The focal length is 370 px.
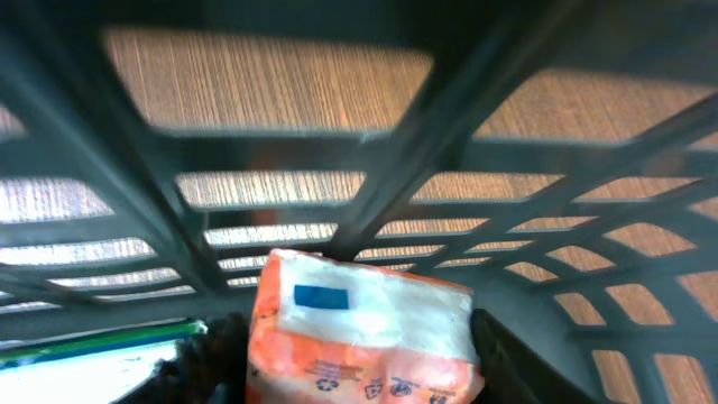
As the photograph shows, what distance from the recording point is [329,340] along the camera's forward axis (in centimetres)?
7.3

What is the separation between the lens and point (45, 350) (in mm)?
99

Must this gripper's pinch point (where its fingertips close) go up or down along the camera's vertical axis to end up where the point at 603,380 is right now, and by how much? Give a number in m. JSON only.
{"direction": "down", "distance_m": 0.035}

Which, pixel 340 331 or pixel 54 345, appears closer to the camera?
pixel 340 331

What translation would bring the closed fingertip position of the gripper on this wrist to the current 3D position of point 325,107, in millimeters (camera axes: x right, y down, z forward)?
(-18, -87, 107)

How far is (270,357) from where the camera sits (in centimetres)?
7.2

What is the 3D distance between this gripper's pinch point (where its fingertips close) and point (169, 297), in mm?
59

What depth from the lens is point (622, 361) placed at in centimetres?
12.8

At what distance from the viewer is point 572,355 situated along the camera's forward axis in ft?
0.480

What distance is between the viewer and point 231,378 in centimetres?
7.5

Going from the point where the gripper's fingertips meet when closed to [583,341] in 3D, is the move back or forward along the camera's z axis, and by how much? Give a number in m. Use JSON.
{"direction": "forward", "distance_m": 0.046}

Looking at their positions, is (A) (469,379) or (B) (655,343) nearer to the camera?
(A) (469,379)

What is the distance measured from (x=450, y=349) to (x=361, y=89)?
0.546 feet

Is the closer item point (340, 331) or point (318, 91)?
point (340, 331)

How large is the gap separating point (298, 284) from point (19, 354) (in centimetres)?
8.2

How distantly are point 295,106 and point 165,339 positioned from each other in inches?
5.23

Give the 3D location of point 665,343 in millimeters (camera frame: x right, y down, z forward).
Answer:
(95, 44, 112)

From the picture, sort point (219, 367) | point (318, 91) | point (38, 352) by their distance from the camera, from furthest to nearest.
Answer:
point (318, 91) > point (38, 352) > point (219, 367)

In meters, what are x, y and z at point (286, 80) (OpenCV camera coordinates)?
(-0.040, -0.068, 0.200)

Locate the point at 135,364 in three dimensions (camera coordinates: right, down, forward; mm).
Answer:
(-62, 44, 99)

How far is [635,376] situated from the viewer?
12.5 cm

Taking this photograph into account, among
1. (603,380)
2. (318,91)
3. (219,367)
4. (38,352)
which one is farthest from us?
(318,91)

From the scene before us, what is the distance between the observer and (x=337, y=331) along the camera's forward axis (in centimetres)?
7.5

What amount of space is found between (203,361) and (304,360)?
19 mm

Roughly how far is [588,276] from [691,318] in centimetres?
2.9

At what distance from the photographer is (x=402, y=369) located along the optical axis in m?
0.074

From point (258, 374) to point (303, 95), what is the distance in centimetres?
15.9
